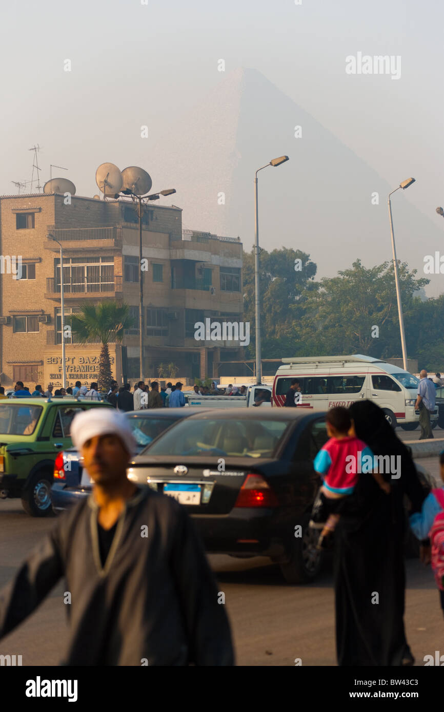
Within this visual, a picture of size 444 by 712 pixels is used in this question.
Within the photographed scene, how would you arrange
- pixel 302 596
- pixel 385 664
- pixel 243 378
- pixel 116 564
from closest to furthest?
1. pixel 116 564
2. pixel 385 664
3. pixel 302 596
4. pixel 243 378

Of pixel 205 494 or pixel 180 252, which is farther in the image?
pixel 180 252

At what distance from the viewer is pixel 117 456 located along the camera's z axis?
3250 millimetres

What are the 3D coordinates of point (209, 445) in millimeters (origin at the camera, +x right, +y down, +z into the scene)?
(-107, 792, 8742)

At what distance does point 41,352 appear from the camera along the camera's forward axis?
7756 centimetres

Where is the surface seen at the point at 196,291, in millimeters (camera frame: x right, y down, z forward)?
(-2034, -5197, 79125)

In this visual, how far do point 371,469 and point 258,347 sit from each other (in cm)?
3247

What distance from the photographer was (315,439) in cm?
891

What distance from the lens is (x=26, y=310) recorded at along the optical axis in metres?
78.2

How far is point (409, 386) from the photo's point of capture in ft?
109

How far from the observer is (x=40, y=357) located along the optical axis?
255ft

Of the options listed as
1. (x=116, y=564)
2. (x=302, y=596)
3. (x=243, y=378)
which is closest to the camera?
(x=116, y=564)

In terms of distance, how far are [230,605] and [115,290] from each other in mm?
67078

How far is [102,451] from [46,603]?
4955mm

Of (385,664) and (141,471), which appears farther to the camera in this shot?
(141,471)

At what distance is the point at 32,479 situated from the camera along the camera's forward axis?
1253 centimetres

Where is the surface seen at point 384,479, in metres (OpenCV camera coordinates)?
(0.89, 0.68, 5.43)

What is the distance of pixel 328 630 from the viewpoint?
6.80 meters

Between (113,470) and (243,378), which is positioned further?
(243,378)

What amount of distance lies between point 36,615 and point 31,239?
72.5 meters

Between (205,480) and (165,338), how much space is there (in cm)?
6960

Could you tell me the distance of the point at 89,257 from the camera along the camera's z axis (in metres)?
74.6

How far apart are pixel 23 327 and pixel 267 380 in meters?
24.6
